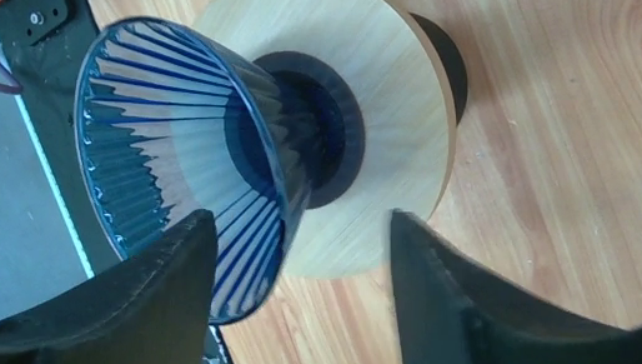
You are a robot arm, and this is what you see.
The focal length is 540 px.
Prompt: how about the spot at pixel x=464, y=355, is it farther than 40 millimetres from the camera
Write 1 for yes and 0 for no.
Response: 1

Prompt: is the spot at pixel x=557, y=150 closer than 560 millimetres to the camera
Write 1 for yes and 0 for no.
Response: 1

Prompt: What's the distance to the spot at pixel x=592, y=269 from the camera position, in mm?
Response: 308

